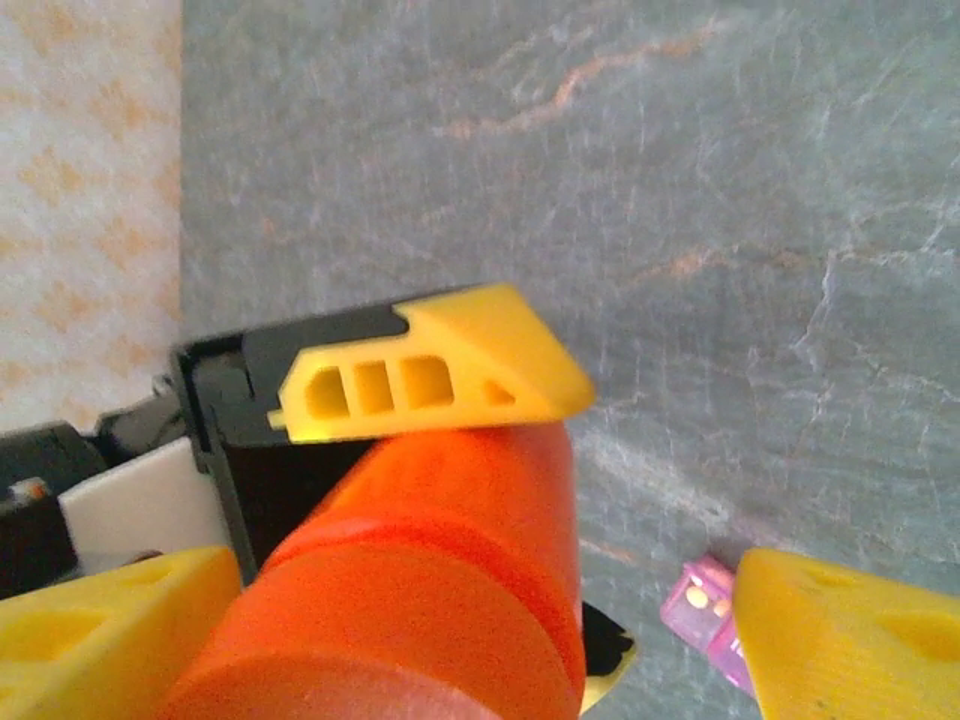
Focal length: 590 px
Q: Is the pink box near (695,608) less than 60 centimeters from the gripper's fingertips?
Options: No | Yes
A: Yes
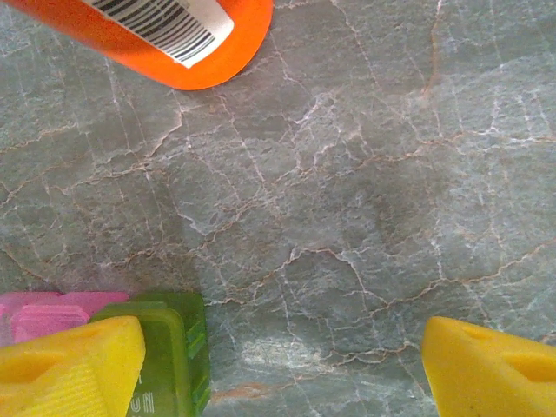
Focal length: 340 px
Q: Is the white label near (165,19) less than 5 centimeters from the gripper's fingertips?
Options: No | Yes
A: No
